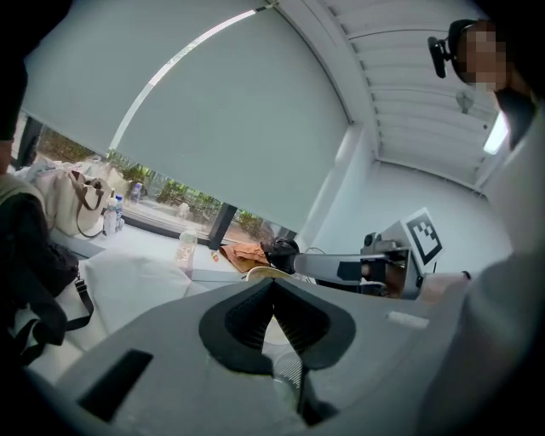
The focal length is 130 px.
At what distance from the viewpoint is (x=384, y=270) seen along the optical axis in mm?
118

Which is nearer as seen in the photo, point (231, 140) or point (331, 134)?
point (231, 140)

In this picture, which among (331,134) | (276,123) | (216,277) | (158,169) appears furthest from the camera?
(331,134)

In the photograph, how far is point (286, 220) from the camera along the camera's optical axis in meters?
1.322

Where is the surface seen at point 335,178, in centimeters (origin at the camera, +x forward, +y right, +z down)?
(147.9, 78.3, -44.3)

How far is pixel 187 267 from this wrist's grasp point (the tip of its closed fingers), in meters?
0.757

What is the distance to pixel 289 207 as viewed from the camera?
4.223ft

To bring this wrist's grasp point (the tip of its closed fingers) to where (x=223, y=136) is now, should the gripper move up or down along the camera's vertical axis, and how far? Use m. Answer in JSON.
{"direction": "up", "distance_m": 0.534}

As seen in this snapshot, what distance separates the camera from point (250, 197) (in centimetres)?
97.0

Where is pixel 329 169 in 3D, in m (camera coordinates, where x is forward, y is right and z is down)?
(1.536, 0.737, -0.581)

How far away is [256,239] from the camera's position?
4.980 feet

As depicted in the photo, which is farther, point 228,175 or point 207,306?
point 228,175

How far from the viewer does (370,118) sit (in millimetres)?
1322

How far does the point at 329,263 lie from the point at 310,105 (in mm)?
1443

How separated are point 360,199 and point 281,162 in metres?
1.900

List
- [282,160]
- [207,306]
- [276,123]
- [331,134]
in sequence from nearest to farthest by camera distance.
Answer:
1. [207,306]
2. [276,123]
3. [282,160]
4. [331,134]

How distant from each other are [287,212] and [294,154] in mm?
559

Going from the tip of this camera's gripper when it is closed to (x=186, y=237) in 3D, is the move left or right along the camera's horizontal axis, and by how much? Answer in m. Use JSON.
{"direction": "left", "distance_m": 0.489}

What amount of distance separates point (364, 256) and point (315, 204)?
1492 millimetres

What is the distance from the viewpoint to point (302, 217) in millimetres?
1488

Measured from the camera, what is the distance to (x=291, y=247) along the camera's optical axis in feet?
3.987

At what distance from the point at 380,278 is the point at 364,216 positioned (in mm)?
2396

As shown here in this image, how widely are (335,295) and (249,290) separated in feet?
0.191

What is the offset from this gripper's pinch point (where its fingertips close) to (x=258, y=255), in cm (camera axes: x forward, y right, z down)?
(93.7, -13.0, 30.0)

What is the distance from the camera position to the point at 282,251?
3.888 feet

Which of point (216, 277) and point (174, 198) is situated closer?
point (216, 277)

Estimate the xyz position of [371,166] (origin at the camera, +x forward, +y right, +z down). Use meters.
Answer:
(2.106, 1.960, -0.944)
